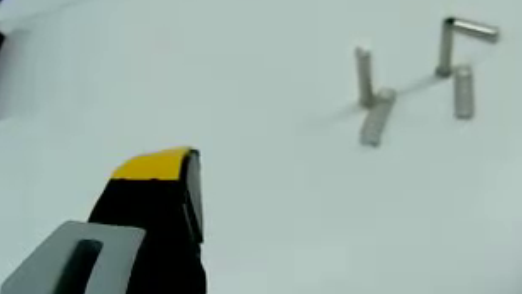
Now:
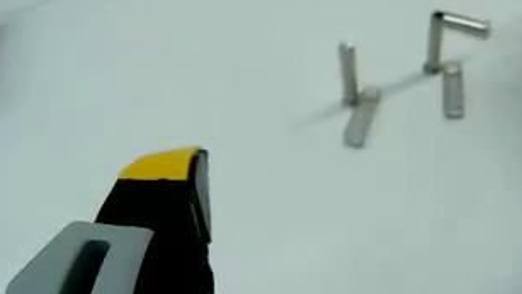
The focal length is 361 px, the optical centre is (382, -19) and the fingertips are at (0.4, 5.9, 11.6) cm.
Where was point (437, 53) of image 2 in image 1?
[449, 57]
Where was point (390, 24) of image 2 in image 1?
[402, 30]
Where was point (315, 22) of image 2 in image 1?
[331, 28]
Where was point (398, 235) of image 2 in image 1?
[410, 229]
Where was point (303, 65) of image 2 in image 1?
[319, 69]
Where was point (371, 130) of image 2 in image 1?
[385, 130]
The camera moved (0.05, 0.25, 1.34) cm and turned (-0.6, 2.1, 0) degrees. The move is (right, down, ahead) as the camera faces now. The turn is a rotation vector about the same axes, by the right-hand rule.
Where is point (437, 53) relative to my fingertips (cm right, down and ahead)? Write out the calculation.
In image 1: (449, 57)
Lens distortion: small
Corrected for the turn = (449, 57) rotated by (0.6, -2.1, 0) degrees = (435, 53)
Parallax in x = 435 − 437 = -2 px, too small to triangulate
Estimated depth ≈ 29.5 cm
Right of the camera ≈ 4.6 cm
Down from the camera ≈ 6.0 cm
Offset = (right, down, depth) − fingertips = (4.6, 6.0, 29.5) − (0.4, 5.9, 11.6) = (4.2, 0.1, 17.9) cm
Is that point where the fingertips would close? no
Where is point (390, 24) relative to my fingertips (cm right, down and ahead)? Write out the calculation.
In image 1: (402, 30)
Lens distortion: small
Corrected for the turn = (402, 30) rotated by (0.6, -2.1, 0) degrees = (389, 26)
Parallax in y = 26 − 24 = 2 px, too small to triangulate
Estimated depth ≈ 36.9 cm
Right of the camera ≈ 0.7 cm
Down from the camera ≈ 4.5 cm
Offset = (right, down, depth) − fingertips = (0.7, 4.5, 36.9) − (0.4, 5.9, 11.6) = (0.3, -1.4, 25.3) cm
Is that point where the fingertips would close? no
